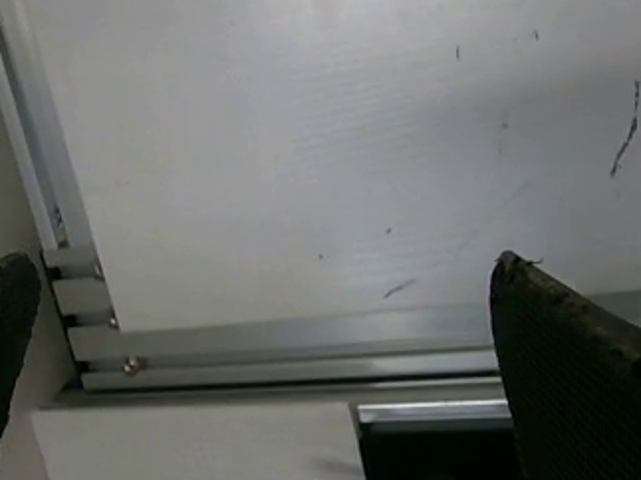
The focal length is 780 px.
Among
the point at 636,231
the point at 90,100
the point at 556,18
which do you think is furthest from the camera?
the point at 90,100

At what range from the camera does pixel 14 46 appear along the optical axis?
395 millimetres

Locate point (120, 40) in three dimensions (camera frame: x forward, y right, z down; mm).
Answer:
(366, -97, -96)

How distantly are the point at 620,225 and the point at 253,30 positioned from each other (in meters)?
0.180

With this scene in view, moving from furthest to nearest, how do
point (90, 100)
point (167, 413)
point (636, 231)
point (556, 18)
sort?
point (167, 413)
point (90, 100)
point (636, 231)
point (556, 18)

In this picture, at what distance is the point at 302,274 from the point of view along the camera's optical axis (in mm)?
382

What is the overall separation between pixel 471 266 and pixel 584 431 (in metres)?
0.257

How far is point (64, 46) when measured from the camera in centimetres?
37.5

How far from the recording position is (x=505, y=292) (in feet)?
0.455

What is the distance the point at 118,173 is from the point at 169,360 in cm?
11.1

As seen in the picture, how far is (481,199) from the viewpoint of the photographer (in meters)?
0.344

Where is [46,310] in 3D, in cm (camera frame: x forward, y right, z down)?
(45.3, -16.0, 4.1)

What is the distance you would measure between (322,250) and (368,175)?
4.5 cm

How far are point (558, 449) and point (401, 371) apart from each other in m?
0.280

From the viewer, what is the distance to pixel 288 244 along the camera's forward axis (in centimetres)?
37.9

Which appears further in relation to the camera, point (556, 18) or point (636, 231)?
point (636, 231)

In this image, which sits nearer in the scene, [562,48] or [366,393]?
[562,48]

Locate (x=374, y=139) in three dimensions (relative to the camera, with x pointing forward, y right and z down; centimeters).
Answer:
(34.8, 2.4, -4.5)

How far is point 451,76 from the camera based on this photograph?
32.9 centimetres

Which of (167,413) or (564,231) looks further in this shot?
(167,413)

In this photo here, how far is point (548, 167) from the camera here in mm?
331

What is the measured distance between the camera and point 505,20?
1.032 ft
